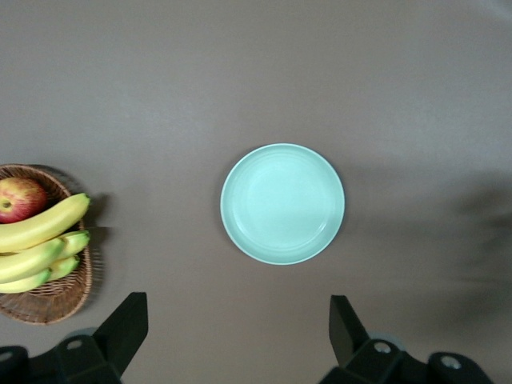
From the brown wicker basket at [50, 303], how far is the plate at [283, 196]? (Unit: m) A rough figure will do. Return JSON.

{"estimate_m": 0.45}

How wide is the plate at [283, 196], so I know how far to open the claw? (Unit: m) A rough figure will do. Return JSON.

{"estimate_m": 0.20}

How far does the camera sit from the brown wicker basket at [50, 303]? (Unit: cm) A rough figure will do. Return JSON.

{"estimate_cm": 55}

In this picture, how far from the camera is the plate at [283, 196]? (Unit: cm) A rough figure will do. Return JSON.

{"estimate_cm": 52}

